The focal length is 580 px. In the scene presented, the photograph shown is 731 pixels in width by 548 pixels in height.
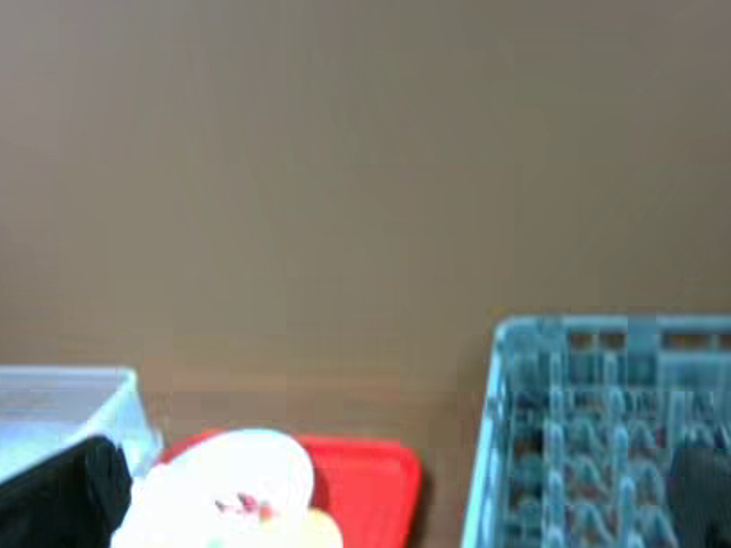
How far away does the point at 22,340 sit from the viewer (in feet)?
2.913

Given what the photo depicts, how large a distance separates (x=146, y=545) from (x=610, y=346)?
19.88 inches

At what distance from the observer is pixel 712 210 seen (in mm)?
529

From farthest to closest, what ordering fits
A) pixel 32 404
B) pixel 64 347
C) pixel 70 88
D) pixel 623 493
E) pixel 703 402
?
pixel 64 347 → pixel 32 404 → pixel 70 88 → pixel 703 402 → pixel 623 493

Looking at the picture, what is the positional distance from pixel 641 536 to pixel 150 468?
503 millimetres

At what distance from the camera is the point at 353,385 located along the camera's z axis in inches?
29.08

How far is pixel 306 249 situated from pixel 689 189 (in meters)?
0.405

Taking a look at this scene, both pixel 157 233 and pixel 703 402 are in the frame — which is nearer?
pixel 703 402

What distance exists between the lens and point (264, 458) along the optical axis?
2.082 feet

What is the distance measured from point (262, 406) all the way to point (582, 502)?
1.310 feet

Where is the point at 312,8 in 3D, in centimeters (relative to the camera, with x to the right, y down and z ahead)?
(-5.0, -25.1, 53.7)

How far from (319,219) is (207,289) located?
0.632 feet

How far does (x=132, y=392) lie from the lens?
0.657 metres

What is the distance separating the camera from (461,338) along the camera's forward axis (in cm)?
67.5

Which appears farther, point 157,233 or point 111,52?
point 157,233

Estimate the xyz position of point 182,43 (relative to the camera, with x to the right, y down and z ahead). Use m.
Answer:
(-0.187, -0.236, 0.592)

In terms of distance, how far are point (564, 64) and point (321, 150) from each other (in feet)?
0.838

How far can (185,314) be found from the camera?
0.774 meters

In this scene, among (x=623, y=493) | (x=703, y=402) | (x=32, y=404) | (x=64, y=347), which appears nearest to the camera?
(x=623, y=493)

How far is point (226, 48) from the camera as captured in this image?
0.582 meters

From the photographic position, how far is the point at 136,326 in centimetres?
80.9

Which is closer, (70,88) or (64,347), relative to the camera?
(70,88)

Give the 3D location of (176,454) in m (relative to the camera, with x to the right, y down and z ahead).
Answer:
(-0.213, 0.204, 0.672)
